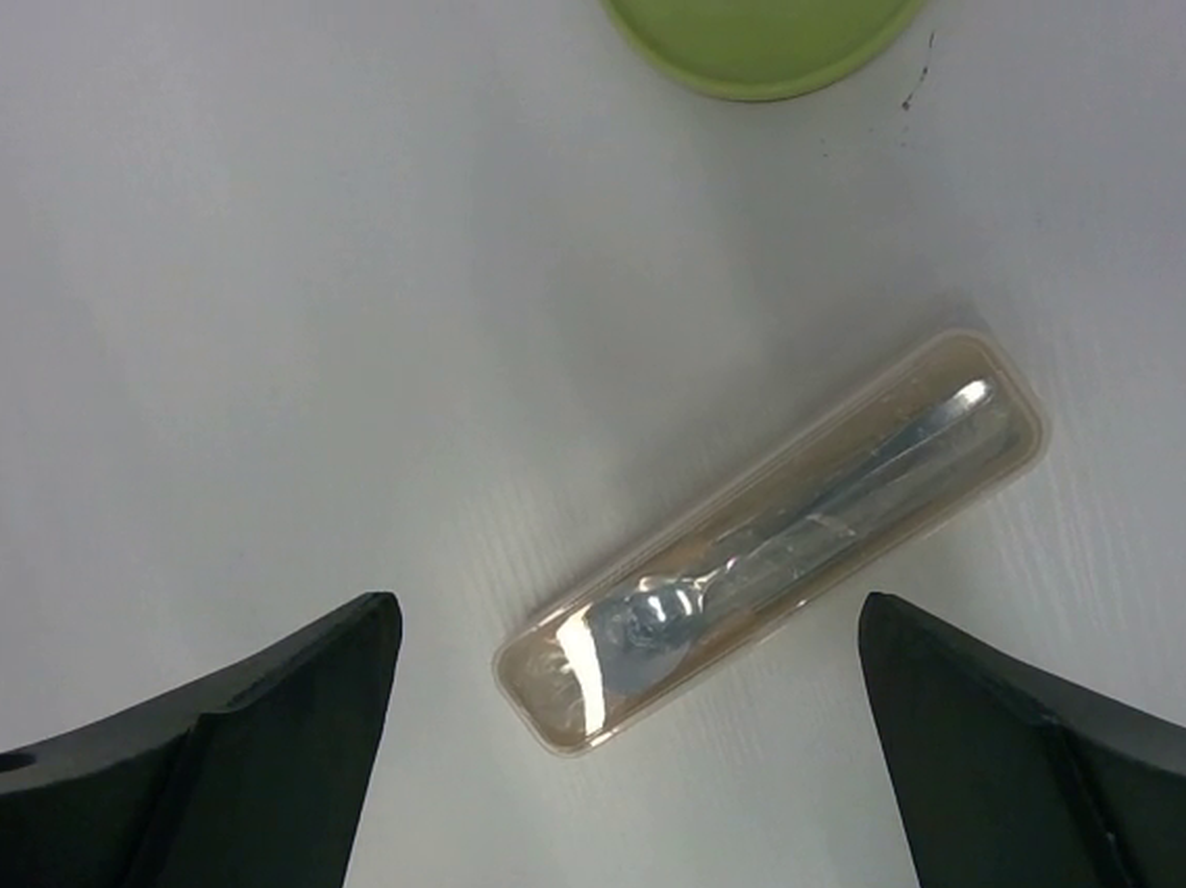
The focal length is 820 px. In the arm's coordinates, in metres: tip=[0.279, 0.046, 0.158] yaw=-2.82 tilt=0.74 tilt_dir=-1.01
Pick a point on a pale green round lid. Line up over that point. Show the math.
Pale green round lid: at (736, 48)
Where the gripper would land: (717, 502)
Offset right in the image ≈ 0.007 m
Offset up in the image ≈ 0.144 m
Image right, in the arm's axes = (cos(yaw), sin(yaw)) = (cos(-2.82), sin(-2.82)) = (-0.949, -0.316)
Image up, in the arm's axes = (-sin(yaw), cos(yaw)) = (0.316, -0.949)
Move = offset right × image right + offset up × image up = 0.007 × (-0.949, -0.316) + 0.144 × (0.316, -0.949) = (0.039, -0.139) m
Goal = tip + move = (0.279, 0.046) + (0.039, -0.139) = (0.318, -0.093) m
Distance to move = √(0.039² + (-0.139)²) = 0.144 m
Lined up to begin with (within 0.02 m)? 0.144 ≥ 0.02, so no
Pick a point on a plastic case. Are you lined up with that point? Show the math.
Plastic case: at (945, 426)
Where the gripper would land: (717, 502)
Offset right in the image ≈ 0.073 m
Offset up in the image ≈ 0.026 m
Image right, in the arm's axes = (cos(yaw), sin(yaw)) = (cos(-2.82), sin(-2.82)) = (-0.949, -0.316)
Image up, in the arm's axes = (-sin(yaw), cos(yaw)) = (0.316, -0.949)
Move = offset right × image right + offset up × image up = 0.073 × (-0.949, -0.316) + 0.026 × (0.316, -0.949) = (-0.061, -0.048) m
Goal = tip + move = (0.279, 0.046) + (-0.061, -0.048) = (0.218, -0.002) m
Distance to move = √((-0.061)² + (-0.048)²) = 0.078 m
Lined up (within 0.02 m)? 0.078 ≥ 0.02, so no
